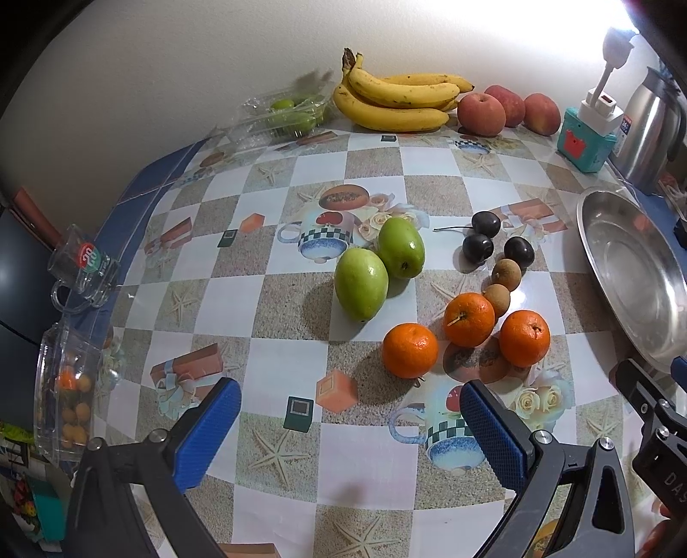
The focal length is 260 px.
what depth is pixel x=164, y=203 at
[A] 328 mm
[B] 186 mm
A

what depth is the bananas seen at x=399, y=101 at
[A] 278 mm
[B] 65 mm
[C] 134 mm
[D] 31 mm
A

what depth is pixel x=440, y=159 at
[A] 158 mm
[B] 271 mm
B

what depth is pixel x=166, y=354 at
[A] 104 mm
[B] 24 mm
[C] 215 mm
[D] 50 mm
C

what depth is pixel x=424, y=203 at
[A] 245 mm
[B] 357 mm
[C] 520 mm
A

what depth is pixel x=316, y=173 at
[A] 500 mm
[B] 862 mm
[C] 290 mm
C

